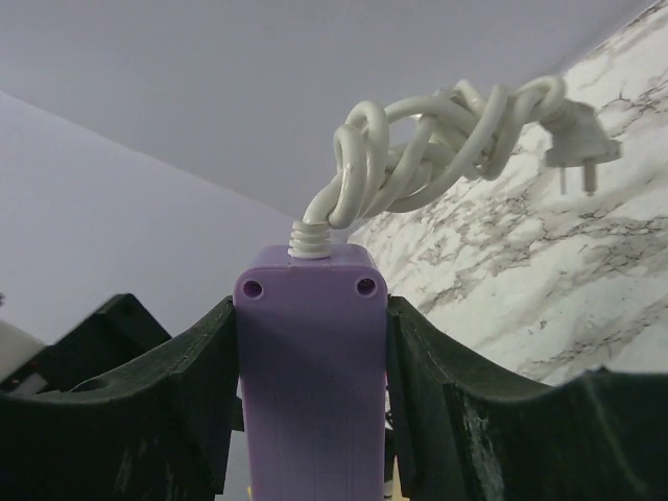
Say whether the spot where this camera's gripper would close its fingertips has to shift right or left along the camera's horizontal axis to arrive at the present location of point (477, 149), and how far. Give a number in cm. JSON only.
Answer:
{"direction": "right", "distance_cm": 5.8}

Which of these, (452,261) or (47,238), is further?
(47,238)

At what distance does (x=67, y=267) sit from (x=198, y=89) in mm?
472

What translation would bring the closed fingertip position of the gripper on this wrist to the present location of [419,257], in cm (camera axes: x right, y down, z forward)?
(12.2, -1.4, 43.4)

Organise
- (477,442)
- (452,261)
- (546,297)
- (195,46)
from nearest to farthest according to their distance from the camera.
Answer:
(477,442) < (546,297) < (452,261) < (195,46)

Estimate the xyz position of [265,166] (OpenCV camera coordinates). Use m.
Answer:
(-0.150, -0.183, 0.860)

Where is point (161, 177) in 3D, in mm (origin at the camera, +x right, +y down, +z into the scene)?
(-413, -177, 956)

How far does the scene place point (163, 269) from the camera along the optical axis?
90.3cm

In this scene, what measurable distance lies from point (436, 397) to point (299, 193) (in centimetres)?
86.6

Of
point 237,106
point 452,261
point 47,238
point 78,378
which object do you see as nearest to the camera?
point 78,378

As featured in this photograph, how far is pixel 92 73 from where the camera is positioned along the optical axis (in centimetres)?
74.8

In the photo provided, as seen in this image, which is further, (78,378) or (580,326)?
(580,326)

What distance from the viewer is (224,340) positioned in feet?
0.38

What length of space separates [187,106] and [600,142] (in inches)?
28.93

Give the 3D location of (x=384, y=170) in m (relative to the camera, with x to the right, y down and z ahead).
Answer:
(0.016, -0.029, 0.141)

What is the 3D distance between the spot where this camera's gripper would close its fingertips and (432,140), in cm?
7.6

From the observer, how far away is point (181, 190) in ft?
3.16

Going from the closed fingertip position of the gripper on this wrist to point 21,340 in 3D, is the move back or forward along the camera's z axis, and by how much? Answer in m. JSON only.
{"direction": "forward", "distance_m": 0.075}

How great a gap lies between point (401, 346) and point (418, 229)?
52.3cm

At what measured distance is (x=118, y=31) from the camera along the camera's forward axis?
0.62 m

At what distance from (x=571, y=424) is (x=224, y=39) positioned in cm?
64.2

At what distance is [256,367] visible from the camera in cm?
13.5

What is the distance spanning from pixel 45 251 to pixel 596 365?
3.158 feet

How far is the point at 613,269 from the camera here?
28.0 cm

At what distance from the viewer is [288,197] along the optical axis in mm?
958

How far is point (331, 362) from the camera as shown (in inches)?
5.28

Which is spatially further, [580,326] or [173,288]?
[173,288]
